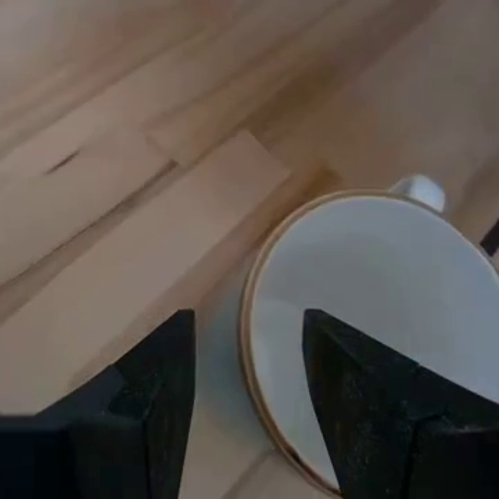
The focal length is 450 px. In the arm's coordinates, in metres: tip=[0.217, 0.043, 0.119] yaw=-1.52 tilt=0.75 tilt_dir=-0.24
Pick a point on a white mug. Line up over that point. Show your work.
White mug: pixel (366, 258)
Where the gripper would land: (168, 379)
Gap right in the picture ~ 0.069 m
Gap up in the picture ~ 0.045 m
Picture right, in the arm's axes = (cos(yaw), sin(yaw)) = (cos(-1.52), sin(-1.52)) = (0.051, -0.999)
Picture up, in the arm's axes = (-sin(yaw), cos(yaw)) = (0.999, 0.051)
Move = gap right * picture right + gap up * picture up = 0.069 * (0.051, -0.999) + 0.045 * (0.999, 0.051) = (0.048, -0.067) m
Goal = tip + move = (0.217, 0.043) + (0.048, -0.067) = (0.265, -0.024) m
Distance to move = sqrt(0.048**2 + (-0.067)**2) = 0.082 m
Lined up already (within 0.02 m)? 0.082 >= 0.02, so no
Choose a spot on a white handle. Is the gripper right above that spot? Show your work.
White handle: pixel (427, 189)
Where the gripper would land: (168, 379)
Gap right in the picture ~ 0.133 m
Gap up in the picture ~ 0.101 m
Picture right, in the arm's axes = (cos(yaw), sin(yaw)) = (cos(-1.52), sin(-1.52)) = (0.051, -0.999)
Picture up, in the arm's axes = (-sin(yaw), cos(yaw)) = (0.999, 0.051)
Move = gap right * picture right + gap up * picture up = 0.133 * (0.051, -0.999) + 0.101 * (0.999, 0.051) = (0.108, -0.128) m
Goal = tip + move = (0.217, 0.043) + (0.108, -0.128) = (0.325, -0.085) m
Distance to move = sqrt(0.108**2 + (-0.128)**2) = 0.167 m
Lined up (within 0.02 m)? 0.167 >= 0.02, so no
